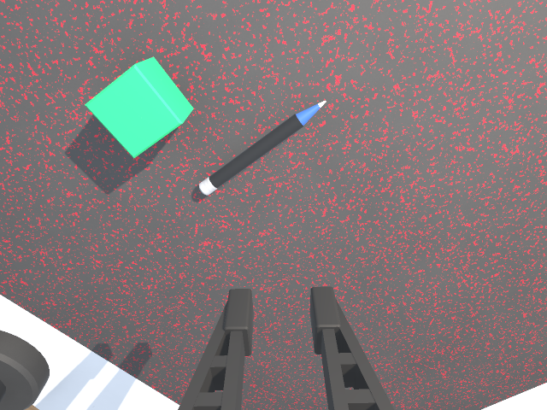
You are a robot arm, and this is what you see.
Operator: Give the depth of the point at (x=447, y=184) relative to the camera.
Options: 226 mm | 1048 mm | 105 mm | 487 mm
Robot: 226 mm
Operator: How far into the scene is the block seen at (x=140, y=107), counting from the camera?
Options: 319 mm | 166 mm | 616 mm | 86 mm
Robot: 166 mm
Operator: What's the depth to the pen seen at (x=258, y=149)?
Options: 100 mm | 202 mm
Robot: 202 mm
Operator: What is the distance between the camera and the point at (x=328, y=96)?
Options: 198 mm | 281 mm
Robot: 198 mm
